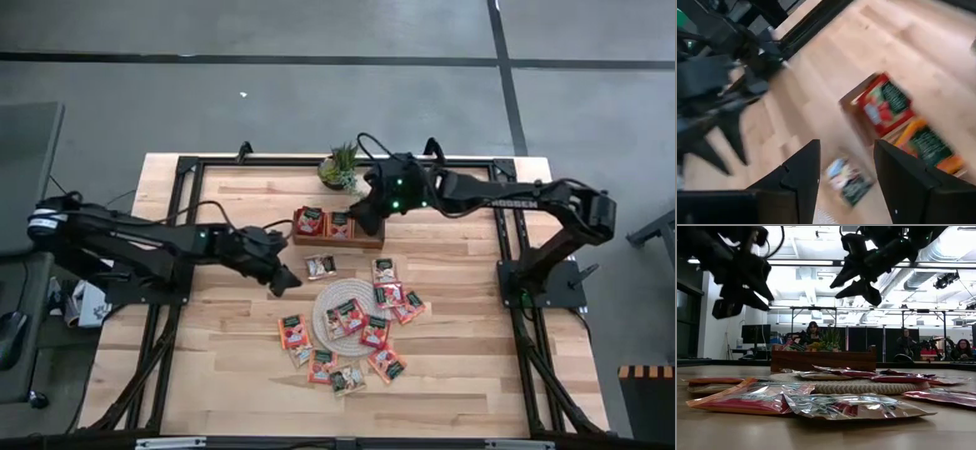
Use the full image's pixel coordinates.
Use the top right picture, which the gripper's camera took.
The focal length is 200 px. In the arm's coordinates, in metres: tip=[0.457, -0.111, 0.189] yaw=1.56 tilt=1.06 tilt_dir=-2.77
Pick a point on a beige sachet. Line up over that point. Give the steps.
Beige sachet: pixel (846, 177)
Going straight down, the gripper lands at: (926, 200)
Offset right in the image ≈ -0.104 m
Offset up in the image ≈ 0.041 m
Image right, in the arm's axes = (cos(yaw), sin(yaw)) = (cos(1.56), sin(1.56)) = (0.011, 1.000)
Image up, in the arm's axes = (-sin(yaw), cos(yaw)) = (-1.000, 0.011)
Move = offset right · image right + offset up · image up = -0.104 · (0.011, 1.000) + 0.041 · (-1.000, 0.011) = (-0.042, -0.104) m
Target = tip + move = (0.457, -0.111) + (-0.042, -0.104) = (0.415, -0.215) m
Distance to move = √((-0.042)² + (-0.104)²) = 0.112 m
Lined up to begin with (within 0.02 m)? 0.112 ≥ 0.02, so no
